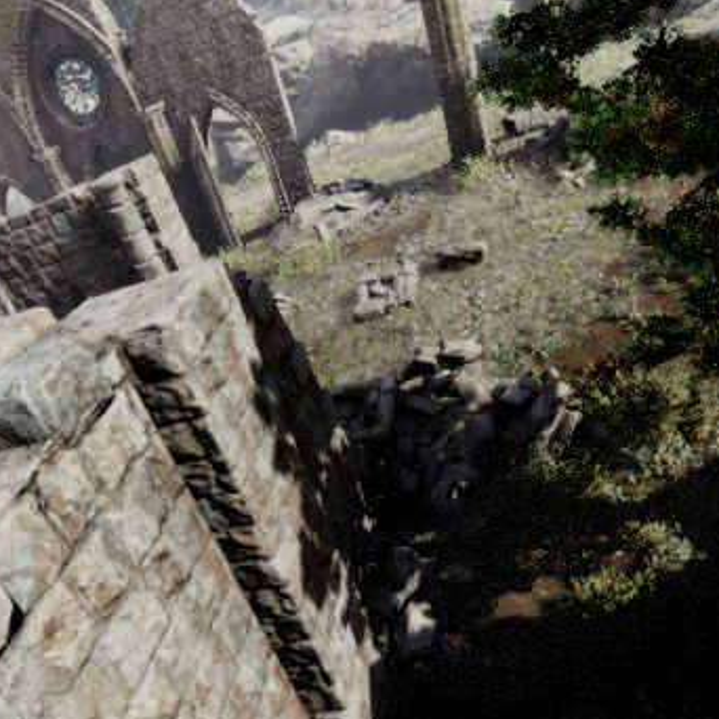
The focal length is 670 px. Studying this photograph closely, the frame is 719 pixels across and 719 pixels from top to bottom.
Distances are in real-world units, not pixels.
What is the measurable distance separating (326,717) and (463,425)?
5.57m

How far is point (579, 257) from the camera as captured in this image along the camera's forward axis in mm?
14040

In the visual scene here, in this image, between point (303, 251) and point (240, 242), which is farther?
point (240, 242)

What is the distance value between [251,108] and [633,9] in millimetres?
16167

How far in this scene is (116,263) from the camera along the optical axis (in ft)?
50.5

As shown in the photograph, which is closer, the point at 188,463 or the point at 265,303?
the point at 188,463

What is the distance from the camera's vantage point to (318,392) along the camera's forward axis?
846cm

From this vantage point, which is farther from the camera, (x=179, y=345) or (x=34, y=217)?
(x=34, y=217)

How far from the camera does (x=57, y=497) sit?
11.2 ft

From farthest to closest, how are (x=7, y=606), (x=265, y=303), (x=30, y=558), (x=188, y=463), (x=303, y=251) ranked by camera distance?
1. (x=303, y=251)
2. (x=265, y=303)
3. (x=188, y=463)
4. (x=30, y=558)
5. (x=7, y=606)

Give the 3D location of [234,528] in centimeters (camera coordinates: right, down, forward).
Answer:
(-96, 130, 491)

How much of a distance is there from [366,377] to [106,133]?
511 inches

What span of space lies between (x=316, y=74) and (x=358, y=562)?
28.8 meters

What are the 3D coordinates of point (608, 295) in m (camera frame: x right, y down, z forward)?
(4.29, -0.99, 12.78)

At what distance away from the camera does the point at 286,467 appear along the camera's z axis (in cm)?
571

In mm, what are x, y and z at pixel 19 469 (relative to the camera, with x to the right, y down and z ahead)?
(-1795, 583, 3322)

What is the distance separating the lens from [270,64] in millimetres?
19215

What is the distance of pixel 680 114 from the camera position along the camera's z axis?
4.66m

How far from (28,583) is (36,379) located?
1072 millimetres

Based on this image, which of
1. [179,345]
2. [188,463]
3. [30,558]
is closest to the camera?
[30,558]

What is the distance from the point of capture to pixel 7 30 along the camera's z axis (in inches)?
782

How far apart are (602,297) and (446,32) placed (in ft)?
28.8

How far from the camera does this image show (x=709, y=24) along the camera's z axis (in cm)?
2406
